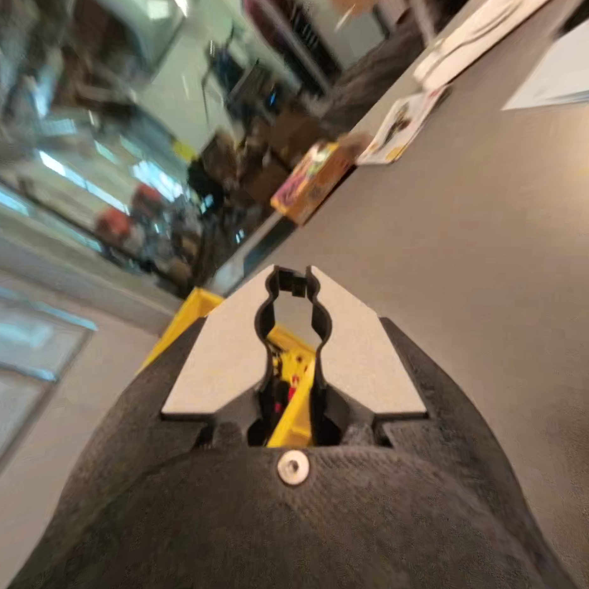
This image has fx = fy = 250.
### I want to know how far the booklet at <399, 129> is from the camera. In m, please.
About 0.420 m from the camera.

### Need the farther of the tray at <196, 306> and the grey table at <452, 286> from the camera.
The tray is further.

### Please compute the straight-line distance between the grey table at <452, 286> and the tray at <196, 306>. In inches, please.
That's roughly 14.5 in.

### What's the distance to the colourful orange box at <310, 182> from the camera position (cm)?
It's 47.4 cm away.

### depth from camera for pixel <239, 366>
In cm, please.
The camera is 7.6 cm from pixel <239, 366>.

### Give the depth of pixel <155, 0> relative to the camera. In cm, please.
444.7 cm from the camera.

